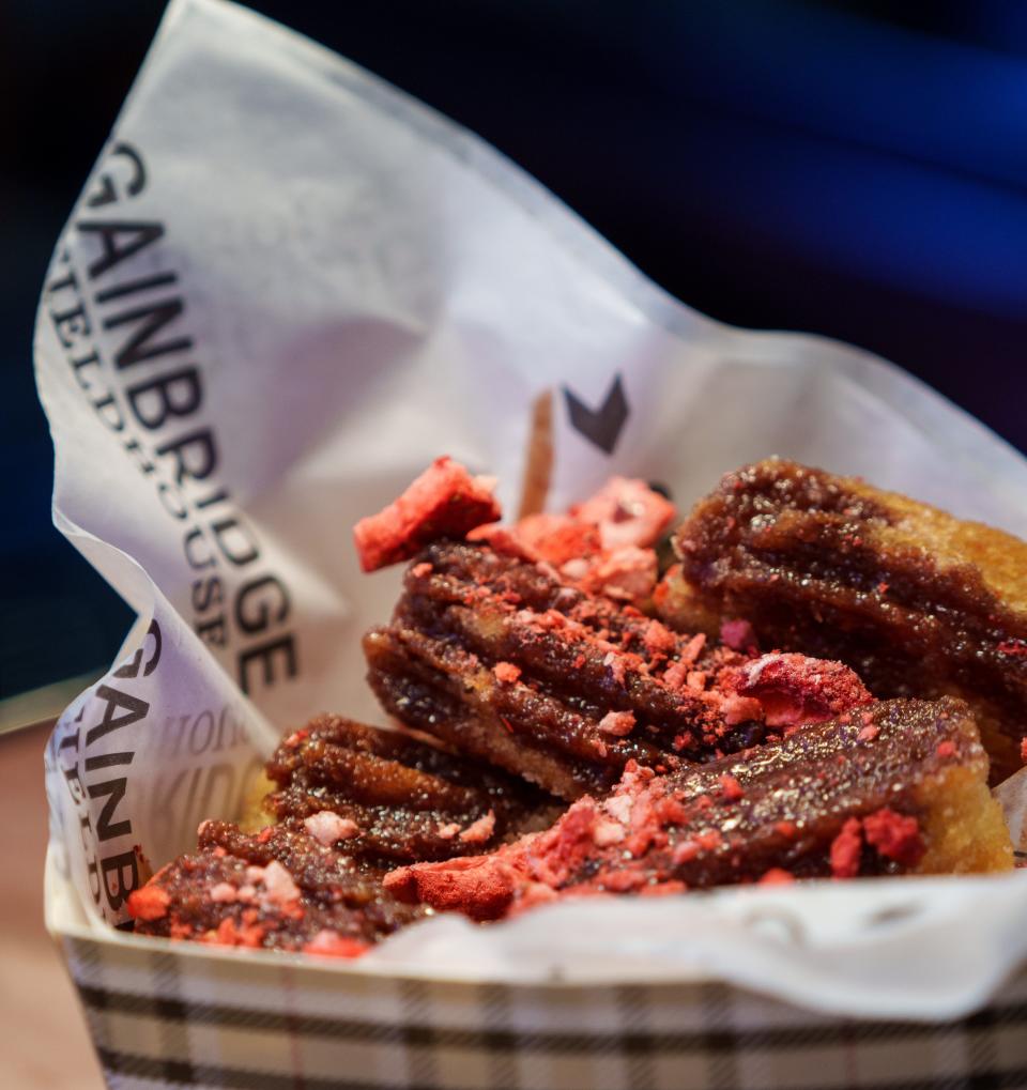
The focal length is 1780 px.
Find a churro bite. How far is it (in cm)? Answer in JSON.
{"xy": [755, 820], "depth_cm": 15.7}
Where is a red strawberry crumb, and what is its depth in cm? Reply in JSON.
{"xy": [425, 515], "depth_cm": 19.0}
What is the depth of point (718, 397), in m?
0.227
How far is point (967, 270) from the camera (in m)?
0.273
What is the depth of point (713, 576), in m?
0.187
